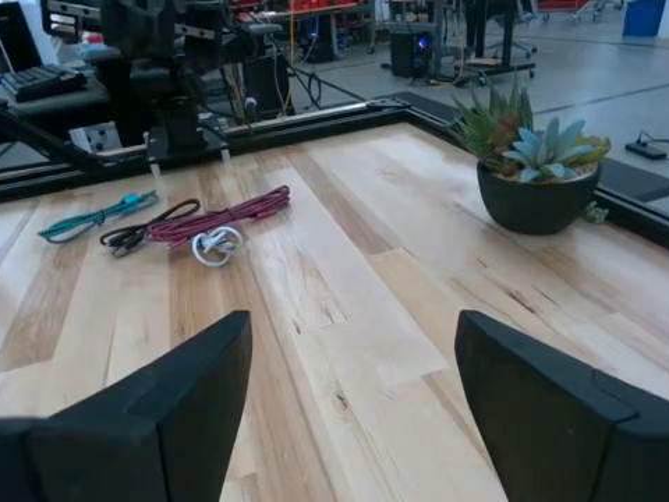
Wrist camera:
| viewer distance to the spot at pixel (573, 350) (cm) | 30 |
| viewer distance to the spot at pixel (445, 320) (cm) | 33 |
| viewer distance to the spot at pixel (668, 32) (cm) | 538 |
| viewer distance to the spot at pixel (559, 368) (cm) | 7 |
| viewer distance to the spot at pixel (240, 393) (cm) | 10 |
| viewer distance to the spot at pixel (105, 296) (cm) | 40 |
